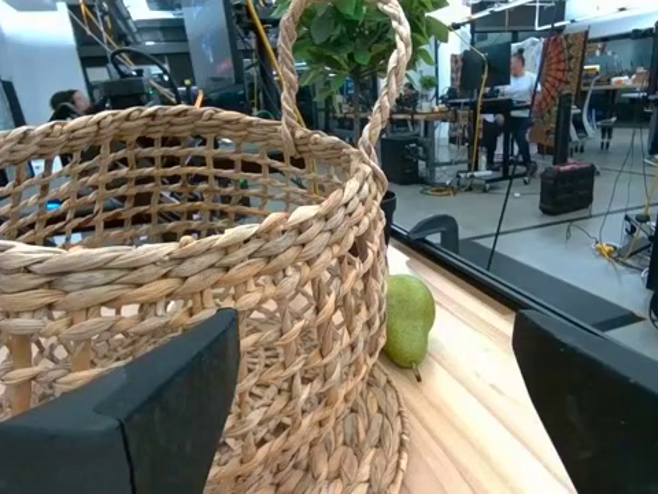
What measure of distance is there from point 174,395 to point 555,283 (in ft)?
9.044

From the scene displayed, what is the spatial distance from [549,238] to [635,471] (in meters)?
3.535

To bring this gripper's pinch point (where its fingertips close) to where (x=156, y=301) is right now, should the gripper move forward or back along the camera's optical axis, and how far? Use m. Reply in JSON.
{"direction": "forward", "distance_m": 0.051}

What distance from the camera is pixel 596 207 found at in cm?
381.1

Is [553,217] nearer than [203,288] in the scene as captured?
No

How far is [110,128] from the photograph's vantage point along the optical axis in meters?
0.362

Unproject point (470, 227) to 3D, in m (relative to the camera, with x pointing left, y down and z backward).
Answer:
(-1.139, -0.159, -3.526)

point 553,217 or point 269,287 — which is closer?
point 269,287

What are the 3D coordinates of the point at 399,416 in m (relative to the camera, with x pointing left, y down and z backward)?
(-0.055, 0.132, -0.343)

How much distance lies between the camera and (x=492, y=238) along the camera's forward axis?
3.250m

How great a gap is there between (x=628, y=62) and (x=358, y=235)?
17.471 feet

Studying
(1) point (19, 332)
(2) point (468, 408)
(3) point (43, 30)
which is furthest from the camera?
(3) point (43, 30)

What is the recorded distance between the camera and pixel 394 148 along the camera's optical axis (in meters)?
4.901

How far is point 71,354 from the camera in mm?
160

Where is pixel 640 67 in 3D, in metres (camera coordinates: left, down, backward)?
(-3.043, -1.745, -4.202)

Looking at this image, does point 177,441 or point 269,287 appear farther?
point 269,287

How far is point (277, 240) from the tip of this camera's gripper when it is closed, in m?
0.086

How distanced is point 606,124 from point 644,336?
10.613 ft

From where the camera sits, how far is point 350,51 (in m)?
0.560

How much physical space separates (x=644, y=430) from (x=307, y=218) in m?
0.146

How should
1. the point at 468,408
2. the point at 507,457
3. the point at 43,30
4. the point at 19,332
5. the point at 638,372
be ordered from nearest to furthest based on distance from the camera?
1. the point at 638,372
2. the point at 19,332
3. the point at 507,457
4. the point at 468,408
5. the point at 43,30

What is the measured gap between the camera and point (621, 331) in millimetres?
1973

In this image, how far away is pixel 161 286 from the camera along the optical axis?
160 mm

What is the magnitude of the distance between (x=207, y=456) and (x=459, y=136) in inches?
197.94

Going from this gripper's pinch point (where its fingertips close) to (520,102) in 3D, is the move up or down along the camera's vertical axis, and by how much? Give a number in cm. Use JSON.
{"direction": "up", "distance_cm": 146.0}

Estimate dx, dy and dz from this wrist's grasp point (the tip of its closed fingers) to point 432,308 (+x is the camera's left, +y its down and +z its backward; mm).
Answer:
(-89, 41, -328)

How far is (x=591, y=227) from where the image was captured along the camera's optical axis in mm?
3407
